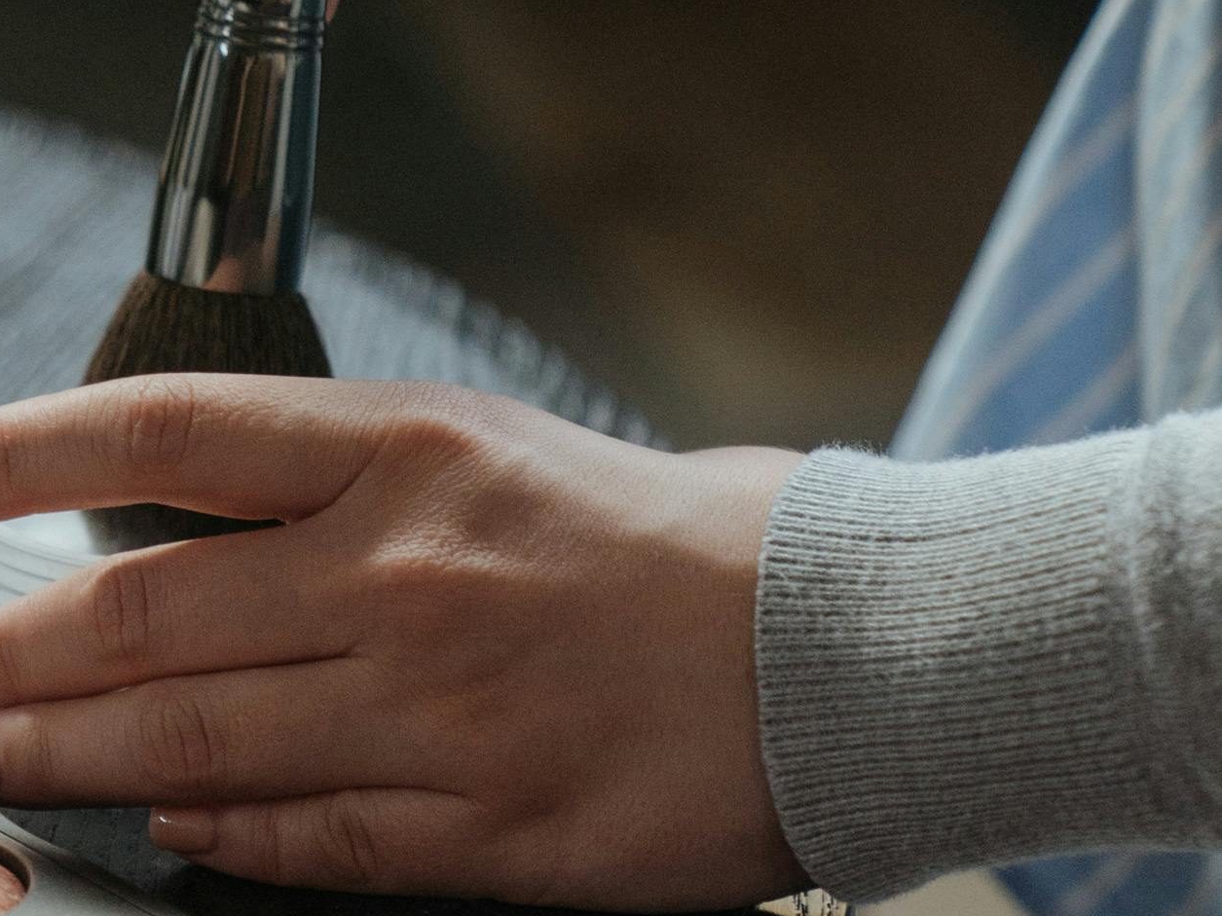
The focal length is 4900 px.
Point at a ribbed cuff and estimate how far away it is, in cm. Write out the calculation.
Pixel: (961, 665)
Edge pixels: (947, 464), (975, 862)
Size in pixels = sqrt((975 - 947)^2 + (862 - 464)^2) = 399 px
Actual size: about 5.5 cm
Distance = focal length * actual size / size in pixels = 4900 * 5.5 / 399 = 67.5 cm
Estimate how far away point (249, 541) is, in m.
0.68
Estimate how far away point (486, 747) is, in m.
0.67
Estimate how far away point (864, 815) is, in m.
0.67
